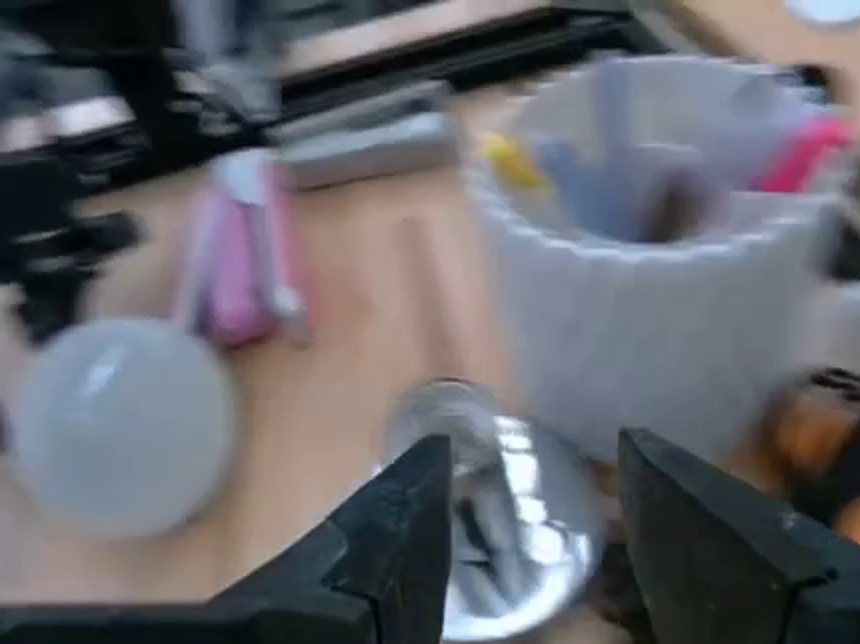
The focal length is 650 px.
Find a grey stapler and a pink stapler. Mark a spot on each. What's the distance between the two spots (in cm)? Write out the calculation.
Grey stapler: at (387, 137), depth ≈ 43.8 cm
Pink stapler: at (241, 301), depth ≈ 34.9 cm
Offset across the image ≈ 13.6 cm
Depth offset = 43.8 - 34.9 = 8.9 cm
Distance = √(offset across the image² + depth offset²) = √(13.6² + 8.9²) = 16.3 cm
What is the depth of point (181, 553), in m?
0.285
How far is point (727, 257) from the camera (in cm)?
17.7
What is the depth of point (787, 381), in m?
0.250
